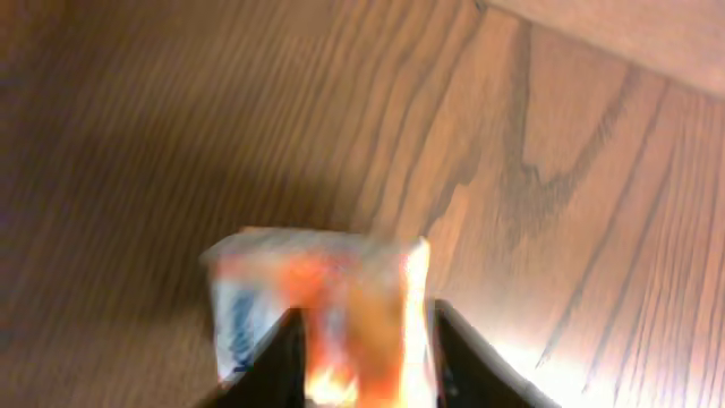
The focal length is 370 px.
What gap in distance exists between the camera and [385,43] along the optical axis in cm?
17.4

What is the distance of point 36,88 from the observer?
14.7 centimetres

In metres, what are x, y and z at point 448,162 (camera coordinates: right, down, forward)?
(0.042, -0.018, 0.172)

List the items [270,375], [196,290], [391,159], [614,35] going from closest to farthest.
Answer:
1. [270,375]
2. [196,290]
3. [391,159]
4. [614,35]

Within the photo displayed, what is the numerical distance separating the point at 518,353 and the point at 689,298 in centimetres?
9.7

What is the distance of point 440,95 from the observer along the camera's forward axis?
0.17m

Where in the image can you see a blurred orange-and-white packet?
(317, 288)

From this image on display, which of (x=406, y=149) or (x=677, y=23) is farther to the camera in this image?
(x=677, y=23)

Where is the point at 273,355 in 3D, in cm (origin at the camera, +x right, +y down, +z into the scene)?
(-1.7, 3.0, 7.1)

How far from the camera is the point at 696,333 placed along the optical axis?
0.18 m

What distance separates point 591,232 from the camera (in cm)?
17.9

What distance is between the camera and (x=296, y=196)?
0.16 m

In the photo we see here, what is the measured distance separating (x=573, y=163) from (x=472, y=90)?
0.06 metres

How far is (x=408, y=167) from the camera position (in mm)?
169

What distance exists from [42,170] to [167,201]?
4.8cm

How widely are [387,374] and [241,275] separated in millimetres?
54

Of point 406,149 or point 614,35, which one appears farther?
point 614,35

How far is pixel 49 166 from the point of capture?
5.68 inches
